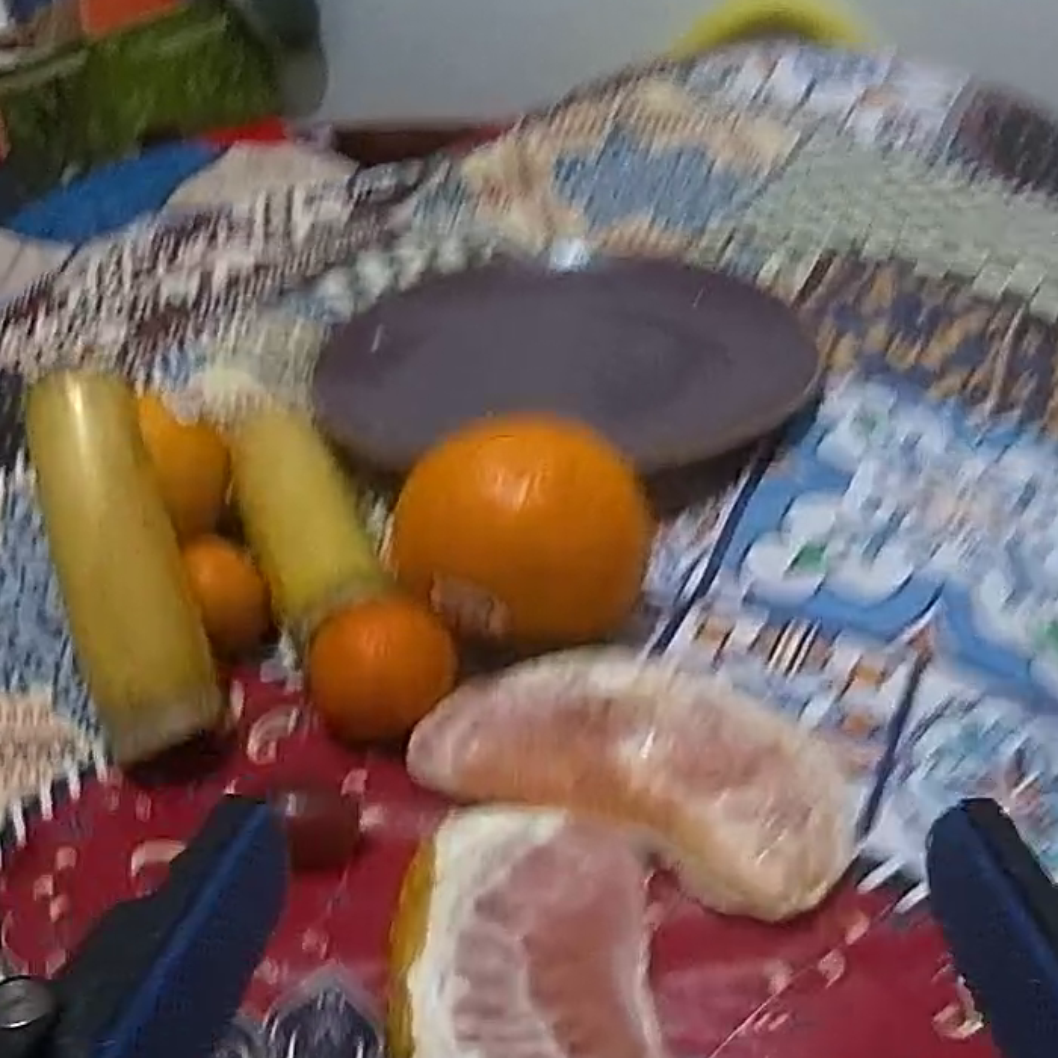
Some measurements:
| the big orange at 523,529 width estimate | 6.6 cm |
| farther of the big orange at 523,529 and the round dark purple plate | the round dark purple plate |
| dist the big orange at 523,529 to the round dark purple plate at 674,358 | 16.4 cm |
